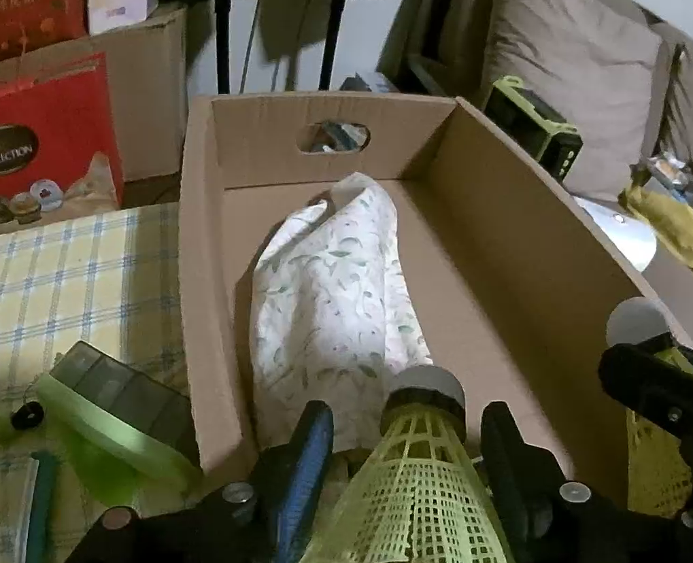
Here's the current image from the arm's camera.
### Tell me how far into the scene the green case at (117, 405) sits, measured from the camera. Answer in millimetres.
180

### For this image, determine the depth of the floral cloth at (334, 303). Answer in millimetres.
201

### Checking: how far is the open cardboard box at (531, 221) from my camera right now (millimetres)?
273

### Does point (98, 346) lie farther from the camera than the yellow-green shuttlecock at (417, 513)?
yes

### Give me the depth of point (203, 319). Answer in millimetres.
144

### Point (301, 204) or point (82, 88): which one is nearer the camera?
point (301, 204)

